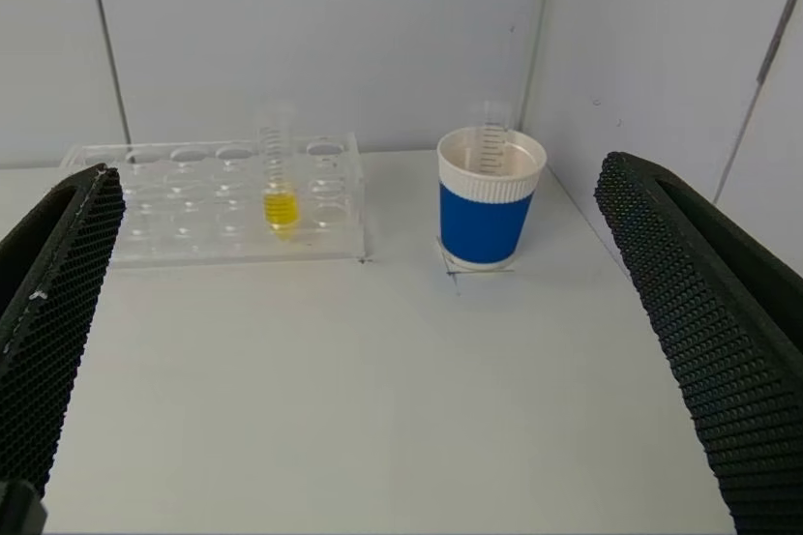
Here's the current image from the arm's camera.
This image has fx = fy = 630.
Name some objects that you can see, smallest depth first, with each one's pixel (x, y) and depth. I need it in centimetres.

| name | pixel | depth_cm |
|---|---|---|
| blue and white cup | [483, 216] | 44.5 |
| clear test tube rack | [196, 202] | 51.8 |

